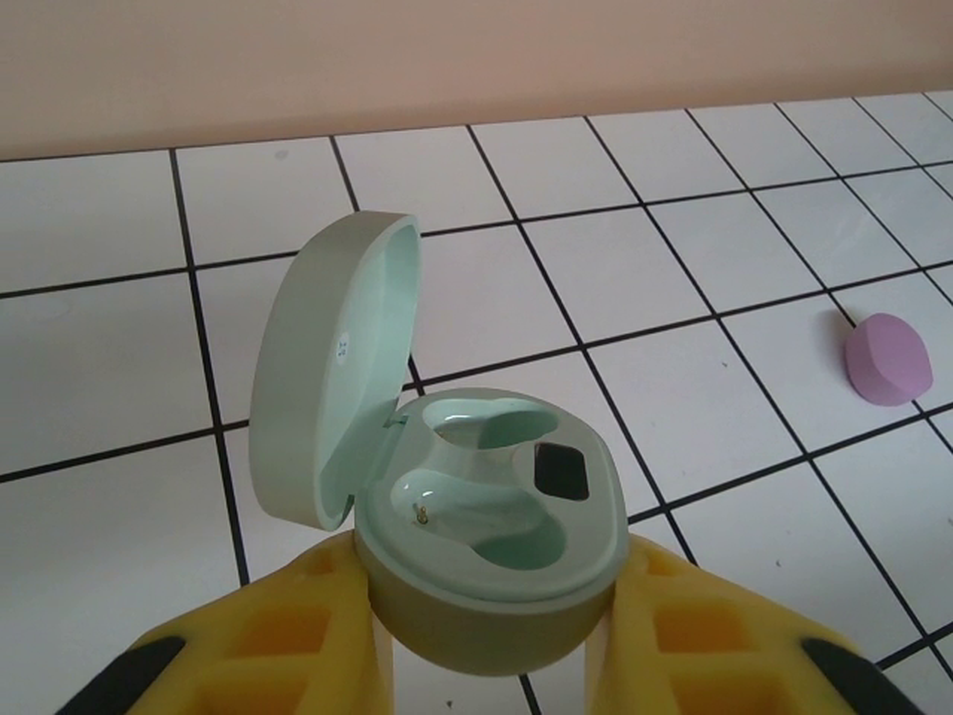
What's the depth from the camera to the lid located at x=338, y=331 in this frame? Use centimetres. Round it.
Looks like 8 cm.
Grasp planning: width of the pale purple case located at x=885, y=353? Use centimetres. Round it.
About 5 cm across.
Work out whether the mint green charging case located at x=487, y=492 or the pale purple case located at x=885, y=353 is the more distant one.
The pale purple case is the more distant one.
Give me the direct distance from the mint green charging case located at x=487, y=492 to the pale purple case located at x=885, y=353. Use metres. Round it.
Looks like 0.36 m.
